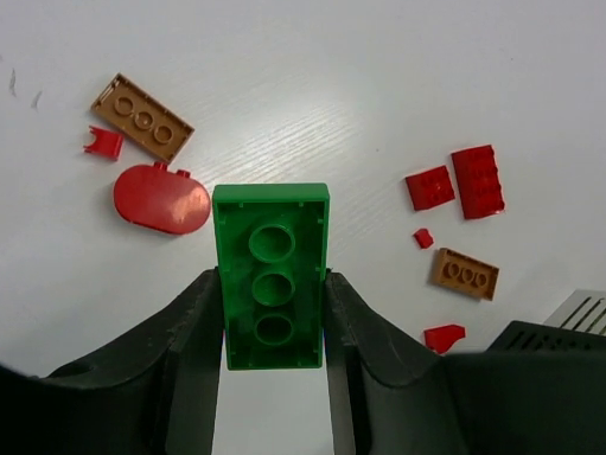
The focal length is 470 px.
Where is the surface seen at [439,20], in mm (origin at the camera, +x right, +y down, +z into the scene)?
(127, -193, 432)

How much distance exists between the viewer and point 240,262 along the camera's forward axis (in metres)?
0.137

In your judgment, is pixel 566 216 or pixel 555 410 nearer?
pixel 555 410

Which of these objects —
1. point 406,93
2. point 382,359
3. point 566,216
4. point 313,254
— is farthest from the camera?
point 566,216

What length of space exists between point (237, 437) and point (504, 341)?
0.838 feet

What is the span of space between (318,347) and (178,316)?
0.197 feet

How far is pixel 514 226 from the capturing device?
17.92 inches

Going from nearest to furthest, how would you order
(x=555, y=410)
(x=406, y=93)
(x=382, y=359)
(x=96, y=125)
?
(x=555, y=410), (x=382, y=359), (x=96, y=125), (x=406, y=93)

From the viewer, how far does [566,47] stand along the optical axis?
49.3 cm

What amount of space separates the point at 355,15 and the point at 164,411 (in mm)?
392

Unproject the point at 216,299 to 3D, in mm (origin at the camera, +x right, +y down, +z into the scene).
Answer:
(-24, 20, 130)

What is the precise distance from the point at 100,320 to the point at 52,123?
0.137 meters

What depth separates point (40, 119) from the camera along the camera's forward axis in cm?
30.6

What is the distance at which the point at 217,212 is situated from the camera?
125mm

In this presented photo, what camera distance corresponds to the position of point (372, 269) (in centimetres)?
39.4

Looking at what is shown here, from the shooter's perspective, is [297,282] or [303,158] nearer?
[297,282]

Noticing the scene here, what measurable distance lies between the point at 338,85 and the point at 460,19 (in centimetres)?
15.3

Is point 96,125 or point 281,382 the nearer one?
point 96,125

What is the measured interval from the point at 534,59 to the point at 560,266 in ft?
0.698

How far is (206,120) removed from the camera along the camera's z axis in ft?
1.140

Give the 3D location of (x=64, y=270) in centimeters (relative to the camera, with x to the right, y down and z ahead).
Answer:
(-16.0, 2.9, 30.7)

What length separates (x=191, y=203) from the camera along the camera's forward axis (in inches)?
12.25

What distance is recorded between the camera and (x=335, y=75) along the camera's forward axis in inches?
15.31
